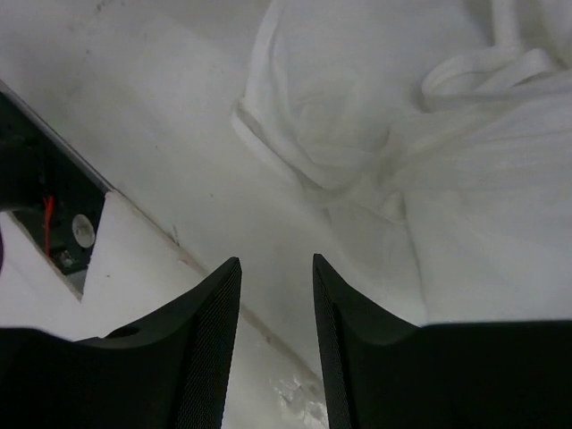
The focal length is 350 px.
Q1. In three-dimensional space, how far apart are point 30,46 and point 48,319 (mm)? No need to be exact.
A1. about 260 mm

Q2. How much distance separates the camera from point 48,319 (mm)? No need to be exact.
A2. about 357 mm

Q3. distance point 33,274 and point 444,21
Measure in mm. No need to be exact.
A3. about 417 mm

